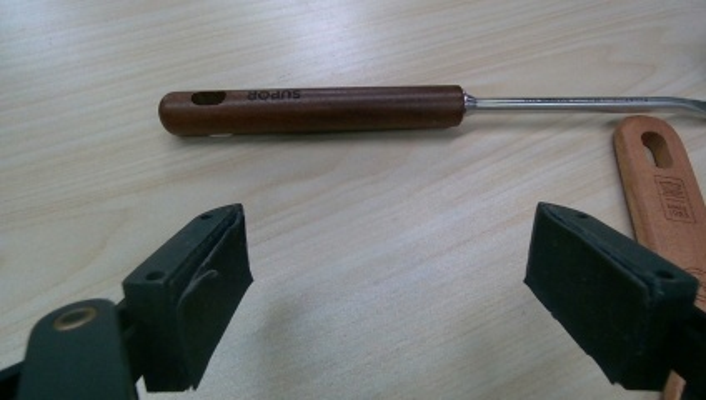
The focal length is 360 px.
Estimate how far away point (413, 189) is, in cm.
15.0
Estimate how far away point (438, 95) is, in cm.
15.1
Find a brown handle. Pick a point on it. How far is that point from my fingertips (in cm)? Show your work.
Where the fingertips would meet: pixel (384, 224), depth ≈ 11.4 cm
Brown handle: pixel (415, 107), depth ≈ 15.0 cm
Ahead = object depth - fingertip depth = 15.0 - 11.4 = 3.6 cm
Right of the fingertips ≈ 1.6 cm
Down from the fingertips ≈ -4.6 cm
Straight-line distance = sqrt(ahead^2 + right^2 + down^2) = sqrt(3.6^2 + 1.6^2 + (-4.6)^2) = 6.1 cm
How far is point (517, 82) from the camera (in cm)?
18.1
